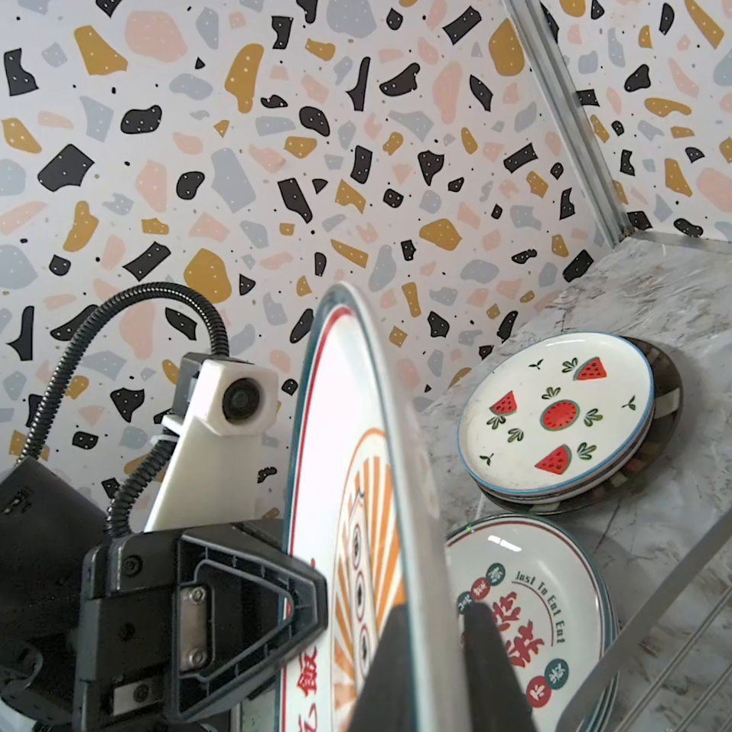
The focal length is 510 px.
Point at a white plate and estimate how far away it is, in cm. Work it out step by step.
Location: (556, 412)
Edges: (460, 450), (652, 380)
Apparent size = √((652 - 460)² + (450 - 380)²) = 204 px
True size ≈ 20.2 cm
Distance = focal length × true size / apparent size = 510 × 20.2 / 204 = 50.5 cm
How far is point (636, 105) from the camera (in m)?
0.658
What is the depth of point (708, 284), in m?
0.596
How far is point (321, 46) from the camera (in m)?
0.650
